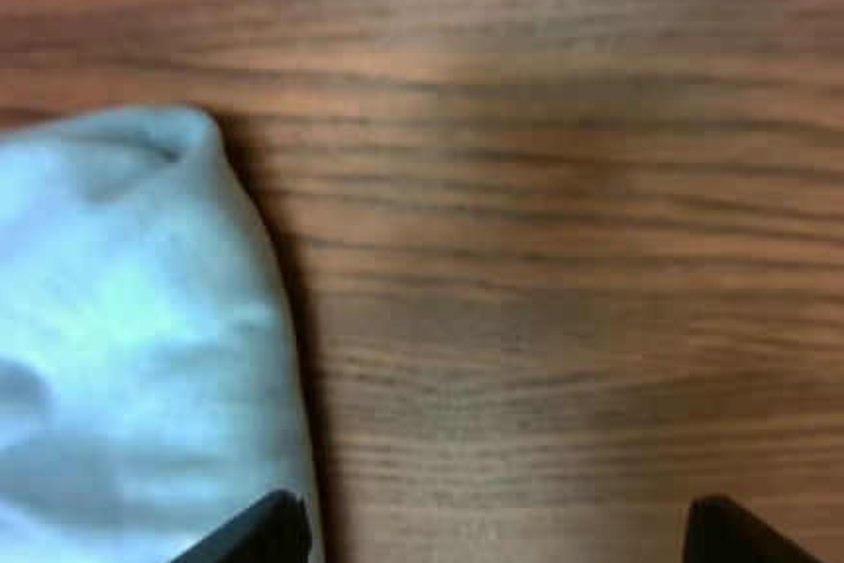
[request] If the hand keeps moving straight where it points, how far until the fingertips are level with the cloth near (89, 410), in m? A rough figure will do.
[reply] 0.05
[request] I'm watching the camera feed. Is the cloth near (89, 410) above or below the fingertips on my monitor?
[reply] above
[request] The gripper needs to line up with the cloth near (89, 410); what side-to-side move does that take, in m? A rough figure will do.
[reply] 0.09 left
